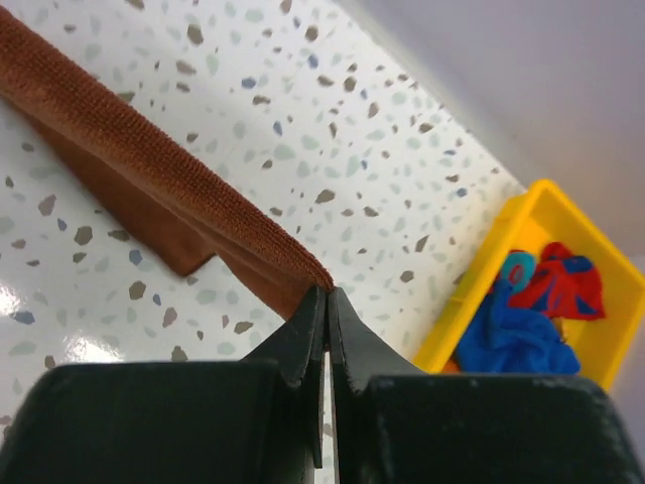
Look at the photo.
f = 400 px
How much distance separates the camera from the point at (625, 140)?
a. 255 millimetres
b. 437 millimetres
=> b
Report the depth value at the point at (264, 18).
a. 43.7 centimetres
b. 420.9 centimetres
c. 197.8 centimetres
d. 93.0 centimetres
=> a
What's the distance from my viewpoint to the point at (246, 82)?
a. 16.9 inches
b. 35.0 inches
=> a
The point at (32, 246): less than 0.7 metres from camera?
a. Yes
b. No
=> a
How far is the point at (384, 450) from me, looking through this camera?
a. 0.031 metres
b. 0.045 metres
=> a
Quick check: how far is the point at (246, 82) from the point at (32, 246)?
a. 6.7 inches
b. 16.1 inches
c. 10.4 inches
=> c
